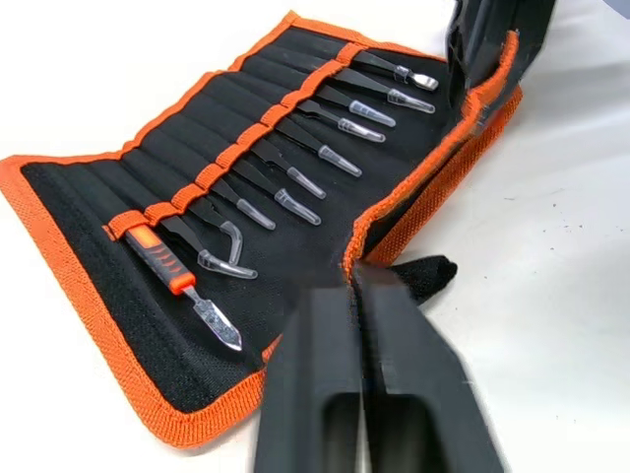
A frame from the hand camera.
Question: From where this photo was taken, how far away is the short black strap seen at <424, 275>, in mm?
Answer: It's about 137 millimetres away.

Question: Work out how far pixel <571, 34> is from the camera's viewpoint. Use mm.
Answer: About 201 millimetres.

Question: Determine the additional camera distance of pixel <236, 229> over pixel <125, 384>. Use mm.
Answer: Roughly 32 millimetres.

Question: What distance is pixel <523, 172> from the camera at, in mm?
Answer: About 159 millimetres.

Question: depth of pixel <136, 396>
Use mm.
Answer: 120 millimetres, roughly.

Question: Tell me the distance between the camera and pixel <291, 260>. Use mm.
Answer: The depth is 146 millimetres.

